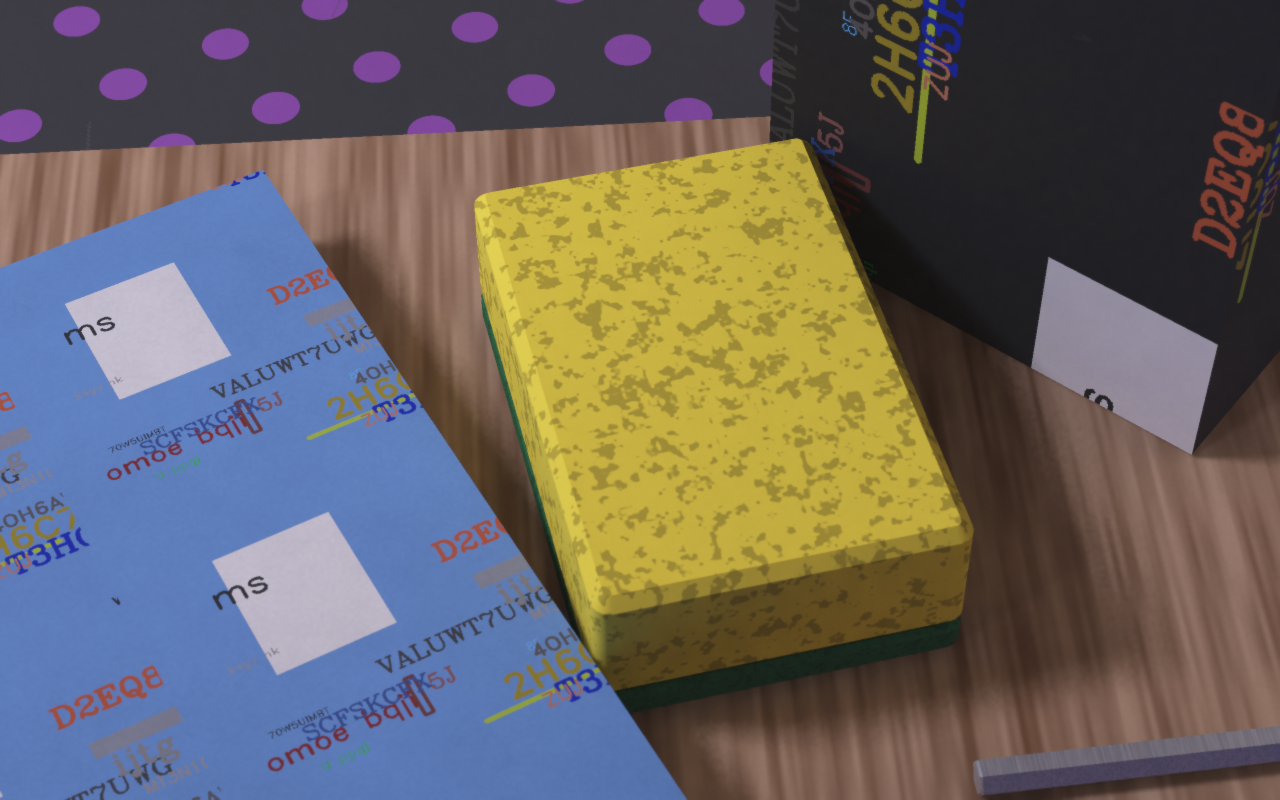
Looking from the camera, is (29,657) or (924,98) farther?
(924,98)

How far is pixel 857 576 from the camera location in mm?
393

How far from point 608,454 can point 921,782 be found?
0.227ft

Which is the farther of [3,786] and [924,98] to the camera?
[924,98]

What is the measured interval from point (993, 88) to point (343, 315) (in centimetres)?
11.5

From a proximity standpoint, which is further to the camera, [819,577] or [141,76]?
[141,76]

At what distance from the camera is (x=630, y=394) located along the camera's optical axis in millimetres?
411

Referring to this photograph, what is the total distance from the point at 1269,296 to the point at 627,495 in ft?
0.379

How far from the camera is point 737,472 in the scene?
0.401 m

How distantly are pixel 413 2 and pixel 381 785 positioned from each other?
19.7 cm

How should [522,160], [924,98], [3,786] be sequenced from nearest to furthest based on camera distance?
[3,786] < [924,98] < [522,160]

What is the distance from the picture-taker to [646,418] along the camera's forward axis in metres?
0.408

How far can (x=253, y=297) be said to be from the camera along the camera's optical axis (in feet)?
1.458

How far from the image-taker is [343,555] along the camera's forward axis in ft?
1.337

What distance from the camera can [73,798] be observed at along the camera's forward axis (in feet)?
1.242

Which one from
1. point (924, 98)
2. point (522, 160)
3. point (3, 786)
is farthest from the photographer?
point (522, 160)

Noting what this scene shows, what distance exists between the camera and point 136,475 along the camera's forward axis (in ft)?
1.373

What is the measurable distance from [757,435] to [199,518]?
0.089 metres

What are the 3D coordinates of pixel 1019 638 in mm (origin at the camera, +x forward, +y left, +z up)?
(416, -60, -38)

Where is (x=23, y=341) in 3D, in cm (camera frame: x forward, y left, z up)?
(43.8, 10.3, 1.0)

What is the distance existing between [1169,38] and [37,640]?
0.631ft

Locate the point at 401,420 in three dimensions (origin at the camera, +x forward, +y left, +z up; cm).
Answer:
(42.6, 3.9, -0.3)

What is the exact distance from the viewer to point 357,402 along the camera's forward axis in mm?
429
